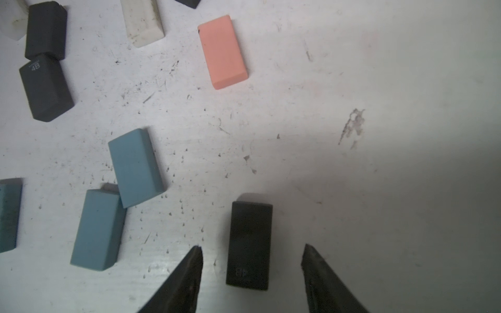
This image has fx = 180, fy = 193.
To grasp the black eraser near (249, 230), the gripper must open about 2.5 centimetres.
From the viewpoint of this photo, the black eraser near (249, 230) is 10.5 centimetres away.
